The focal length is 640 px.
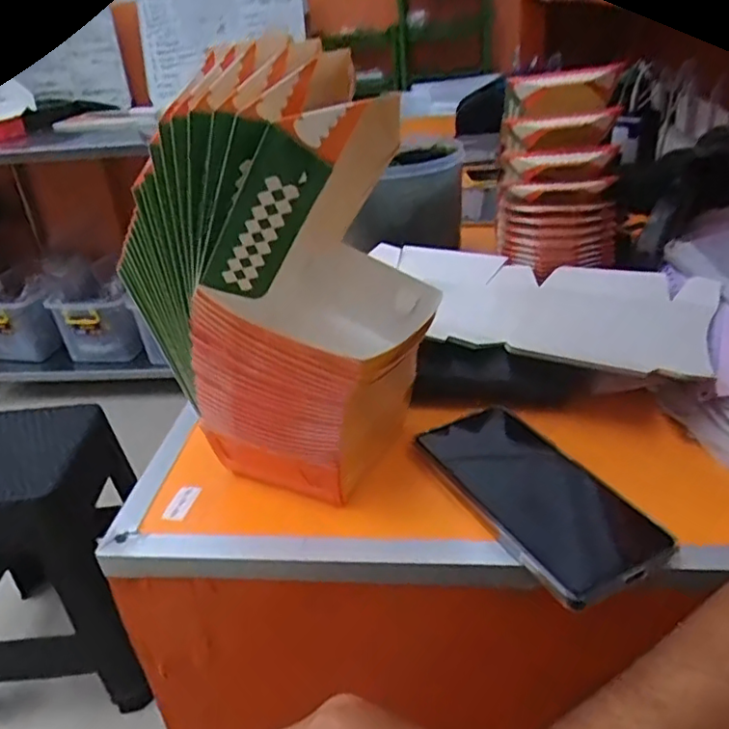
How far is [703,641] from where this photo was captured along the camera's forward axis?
25.5 centimetres

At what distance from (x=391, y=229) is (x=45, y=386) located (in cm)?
187.9

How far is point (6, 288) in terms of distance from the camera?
2045 millimetres

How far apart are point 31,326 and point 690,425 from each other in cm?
211.4

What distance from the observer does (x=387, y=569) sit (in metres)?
0.370

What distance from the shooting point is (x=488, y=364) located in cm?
48.5

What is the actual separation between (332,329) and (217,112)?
0.646 ft

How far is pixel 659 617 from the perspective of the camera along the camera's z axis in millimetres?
392

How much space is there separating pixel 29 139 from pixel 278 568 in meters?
2.133

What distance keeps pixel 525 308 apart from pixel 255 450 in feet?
1.050

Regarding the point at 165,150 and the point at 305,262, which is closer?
the point at 165,150

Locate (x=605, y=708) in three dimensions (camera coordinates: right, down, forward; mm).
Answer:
(90, 128, 239)

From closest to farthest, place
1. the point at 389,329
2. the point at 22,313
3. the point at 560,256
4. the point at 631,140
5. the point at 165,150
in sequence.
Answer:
the point at 165,150 → the point at 389,329 → the point at 560,256 → the point at 631,140 → the point at 22,313

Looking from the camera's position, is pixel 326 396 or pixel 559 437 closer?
pixel 326 396

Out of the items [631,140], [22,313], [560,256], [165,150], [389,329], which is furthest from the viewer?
[22,313]

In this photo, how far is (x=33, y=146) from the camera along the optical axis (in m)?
2.074

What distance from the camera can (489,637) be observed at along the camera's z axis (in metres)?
0.460

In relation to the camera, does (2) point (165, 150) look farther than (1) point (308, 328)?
No

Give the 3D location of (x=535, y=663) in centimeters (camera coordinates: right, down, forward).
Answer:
(12.0, 20.9, 44.8)

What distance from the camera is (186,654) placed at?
1.380 ft

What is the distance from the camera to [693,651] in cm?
25.2

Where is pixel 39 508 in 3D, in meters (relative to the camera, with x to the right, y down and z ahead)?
(-0.614, 0.272, 1.209)

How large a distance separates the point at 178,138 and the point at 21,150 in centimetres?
209.4
